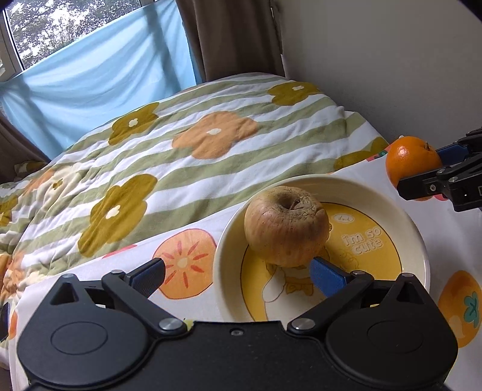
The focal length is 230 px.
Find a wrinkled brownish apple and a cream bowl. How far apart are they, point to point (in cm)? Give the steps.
Wrinkled brownish apple: pixel (286, 226), depth ≈ 16.3 cm
Cream bowl: pixel (416, 241), depth ≈ 16.2 cm
Gap in the image plane ≈ 13.5 cm
Depth gap = 16.3 − 16.2 = 0.1 cm
Total distance = √(gap in the image plane² + depth gap²) = √(13.5² + 0.1²) = 13.5 cm
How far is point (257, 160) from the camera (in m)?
0.598
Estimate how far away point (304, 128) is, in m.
0.644
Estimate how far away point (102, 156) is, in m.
0.809
